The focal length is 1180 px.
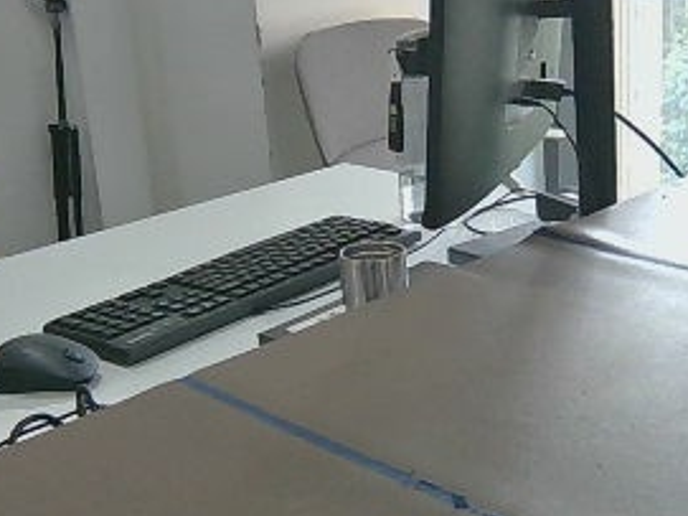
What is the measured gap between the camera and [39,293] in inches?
51.50

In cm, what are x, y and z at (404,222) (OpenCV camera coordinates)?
(7.6, -4.4, 146.3)

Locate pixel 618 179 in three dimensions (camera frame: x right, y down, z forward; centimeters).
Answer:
(28.1, -8.1, 119.9)

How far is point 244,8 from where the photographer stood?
2.363 m

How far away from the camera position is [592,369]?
2.609 ft

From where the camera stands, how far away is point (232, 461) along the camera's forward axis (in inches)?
27.99

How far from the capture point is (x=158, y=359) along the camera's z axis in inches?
43.74

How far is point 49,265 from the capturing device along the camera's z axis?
1.409 meters

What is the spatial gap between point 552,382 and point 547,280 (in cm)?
20.6

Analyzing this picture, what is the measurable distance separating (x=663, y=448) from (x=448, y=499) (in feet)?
0.445

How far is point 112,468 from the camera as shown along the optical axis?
71.3cm

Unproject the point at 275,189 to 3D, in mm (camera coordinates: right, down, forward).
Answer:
(-96, -97, 1678)

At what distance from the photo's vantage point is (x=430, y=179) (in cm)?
100.9

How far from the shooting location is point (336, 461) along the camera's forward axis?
70.0cm
